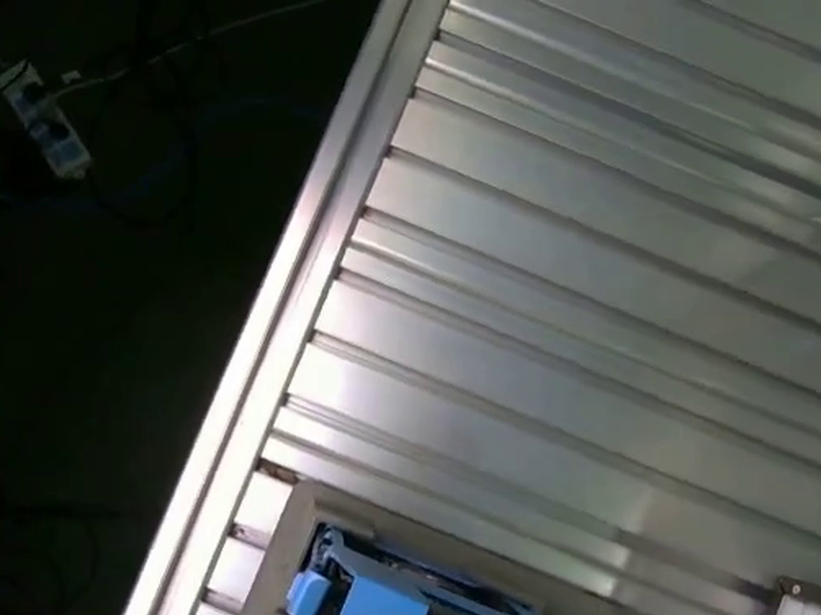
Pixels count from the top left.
How far away does the grey tray near (283, 565) sit from the point where this was shot? (in centimeters) No need to be exact. Number only.
36
how long is the thing, the power strip near (41, 123)
(in centimeters) No need to be exact. Number only.
23
The power strip near (41, 123): how wide? (in centimeters) No need to be exact. Number only.
8
Could you figure out which of the ribbed table near (609, 280) and the power strip near (41, 123) is farther away?
power strip
